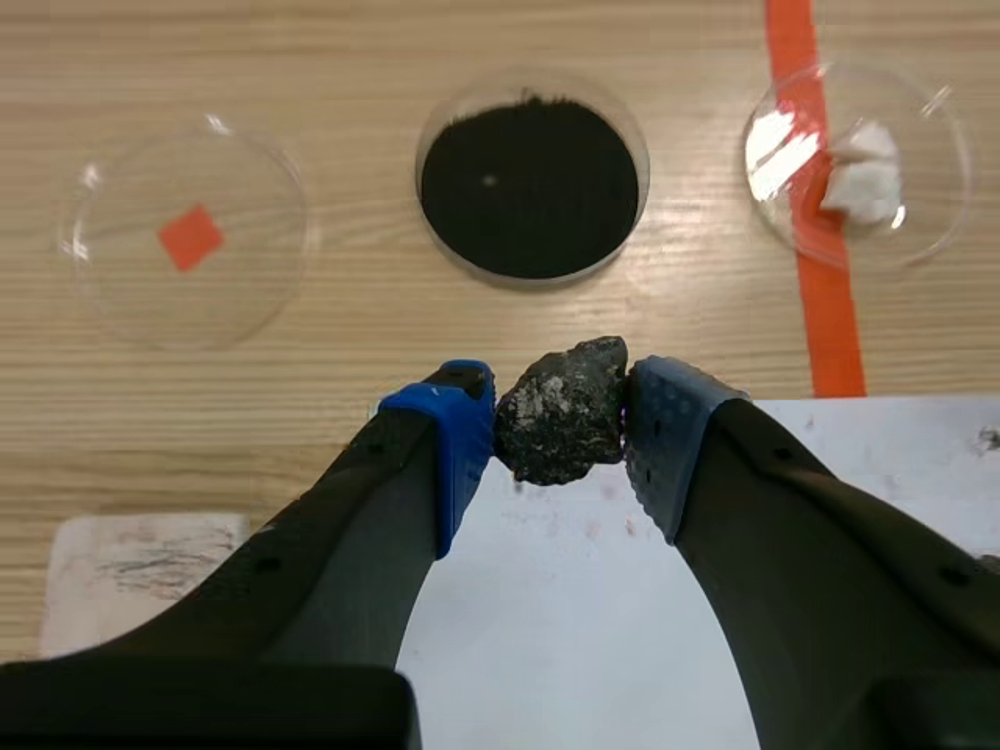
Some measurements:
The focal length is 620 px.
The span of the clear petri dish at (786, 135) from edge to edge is 9.3 cm.
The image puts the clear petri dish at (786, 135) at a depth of 24.7 cm.
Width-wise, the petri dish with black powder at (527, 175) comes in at 9.1 cm.
